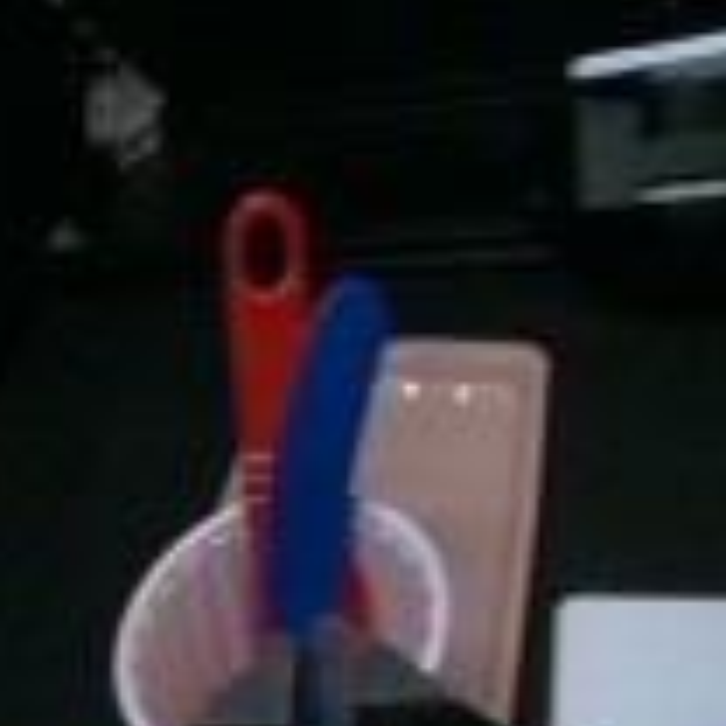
What's the camera's distance to the spot at x=603, y=624? A rough figure will do.
It's 17 inches away.
quick q: the spot at x=547, y=226 under 10 inches from the cam?
No.
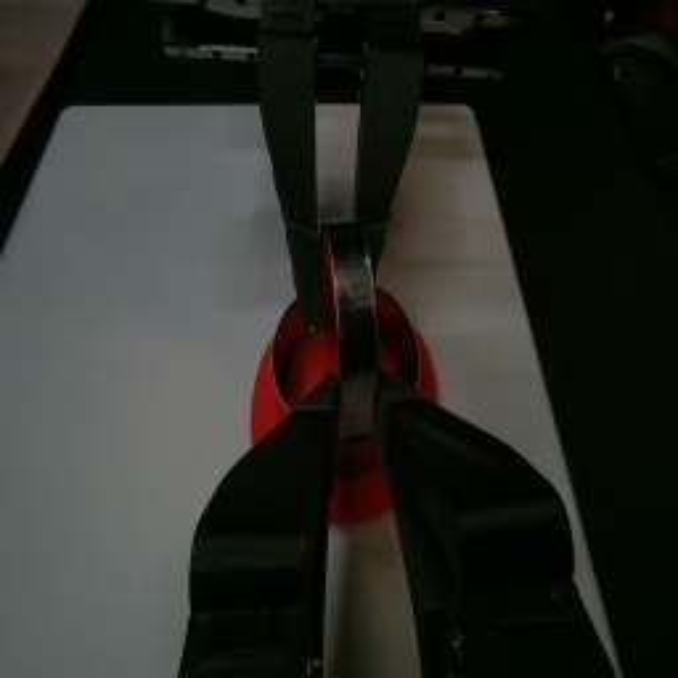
What's the camera's distance to the spot at x=655, y=271? A rough figure will do.
It's 7 inches away.
quick q: the spot at x=154, y=340 under 4.9 inches from the cam?
No.
